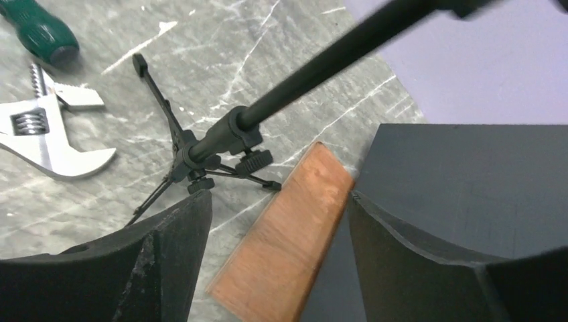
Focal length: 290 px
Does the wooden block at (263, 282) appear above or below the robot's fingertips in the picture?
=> below
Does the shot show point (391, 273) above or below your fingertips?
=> below
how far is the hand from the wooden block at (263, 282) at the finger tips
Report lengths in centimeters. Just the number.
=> 18.5
